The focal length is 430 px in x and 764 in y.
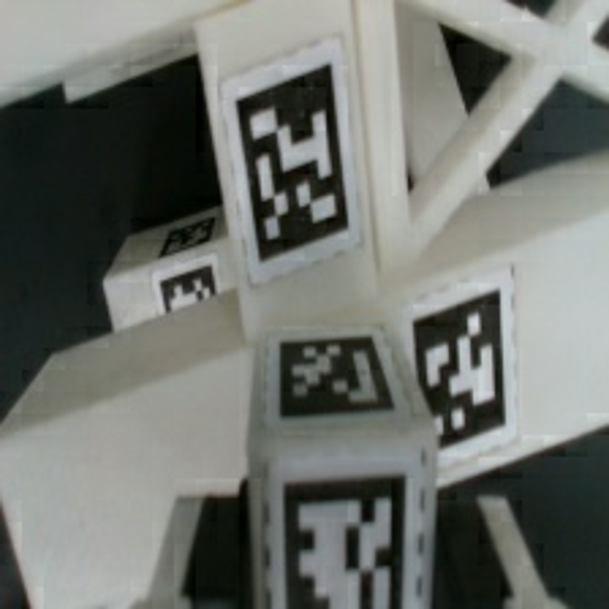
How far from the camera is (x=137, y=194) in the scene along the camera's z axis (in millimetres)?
185

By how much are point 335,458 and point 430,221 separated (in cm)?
4.8

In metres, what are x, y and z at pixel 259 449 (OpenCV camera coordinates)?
(-0.008, 0.013, 0.066)

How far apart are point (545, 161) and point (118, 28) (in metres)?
0.18

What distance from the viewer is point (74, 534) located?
0.334 ft

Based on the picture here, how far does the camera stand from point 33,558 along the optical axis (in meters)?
0.10

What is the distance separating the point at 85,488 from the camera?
0.329 ft

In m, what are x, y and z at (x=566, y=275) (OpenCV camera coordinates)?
(0.059, -0.003, 0.098)

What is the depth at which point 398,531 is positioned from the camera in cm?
6.6

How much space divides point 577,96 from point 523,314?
12.4 cm

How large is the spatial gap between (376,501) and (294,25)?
5.3 cm

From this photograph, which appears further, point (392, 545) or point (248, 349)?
point (248, 349)

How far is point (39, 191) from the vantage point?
0.18 metres

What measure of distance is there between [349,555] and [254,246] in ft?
0.14

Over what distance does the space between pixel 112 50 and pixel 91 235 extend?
4.65 inches

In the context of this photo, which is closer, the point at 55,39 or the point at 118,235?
the point at 55,39

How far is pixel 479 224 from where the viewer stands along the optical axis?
0.340 ft

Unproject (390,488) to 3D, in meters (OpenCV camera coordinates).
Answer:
(0.012, 0.016, 0.065)

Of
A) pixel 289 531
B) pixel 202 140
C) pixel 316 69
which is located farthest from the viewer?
pixel 202 140

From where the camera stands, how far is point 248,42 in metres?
0.09

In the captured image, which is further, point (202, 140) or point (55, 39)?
point (202, 140)

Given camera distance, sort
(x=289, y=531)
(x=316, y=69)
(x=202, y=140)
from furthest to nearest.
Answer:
(x=202, y=140), (x=316, y=69), (x=289, y=531)

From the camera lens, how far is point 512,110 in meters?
0.10
